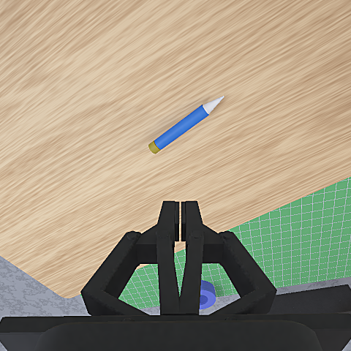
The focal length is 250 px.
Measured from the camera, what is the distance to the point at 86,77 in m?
0.266

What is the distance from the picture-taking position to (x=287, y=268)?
426 mm

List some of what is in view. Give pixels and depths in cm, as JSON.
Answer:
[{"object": "marker", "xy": [183, 126], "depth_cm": 27.7}]

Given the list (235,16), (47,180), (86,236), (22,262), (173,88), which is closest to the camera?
(235,16)

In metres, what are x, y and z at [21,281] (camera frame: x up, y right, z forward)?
(-0.799, -1.153, 1.947)

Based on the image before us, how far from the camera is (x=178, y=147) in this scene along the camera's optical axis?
306 millimetres

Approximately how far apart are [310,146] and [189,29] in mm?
194

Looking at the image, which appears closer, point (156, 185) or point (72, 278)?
point (156, 185)

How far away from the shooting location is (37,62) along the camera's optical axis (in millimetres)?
260

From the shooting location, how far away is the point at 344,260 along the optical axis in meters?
0.412

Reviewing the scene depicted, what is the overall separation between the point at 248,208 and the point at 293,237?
10.1cm

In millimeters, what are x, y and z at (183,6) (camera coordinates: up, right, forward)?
(155, 8, 231)

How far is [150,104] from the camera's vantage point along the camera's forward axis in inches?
10.99

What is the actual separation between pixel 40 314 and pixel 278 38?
2635 mm

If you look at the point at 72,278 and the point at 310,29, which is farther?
the point at 72,278

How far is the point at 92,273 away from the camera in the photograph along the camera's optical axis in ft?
1.423

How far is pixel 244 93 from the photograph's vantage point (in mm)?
270

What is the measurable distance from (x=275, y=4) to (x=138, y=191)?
0.834 ft
